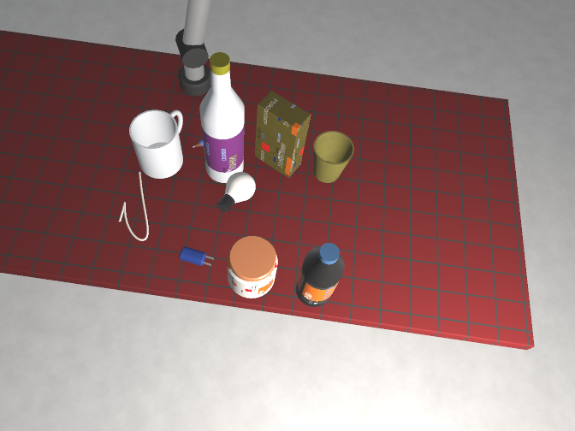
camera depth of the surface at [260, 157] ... 1.02m
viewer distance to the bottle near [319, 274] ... 0.77m
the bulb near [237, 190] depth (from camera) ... 0.93m
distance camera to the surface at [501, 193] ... 1.04m
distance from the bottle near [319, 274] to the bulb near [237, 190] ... 0.25m
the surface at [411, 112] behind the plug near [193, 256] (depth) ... 0.22m
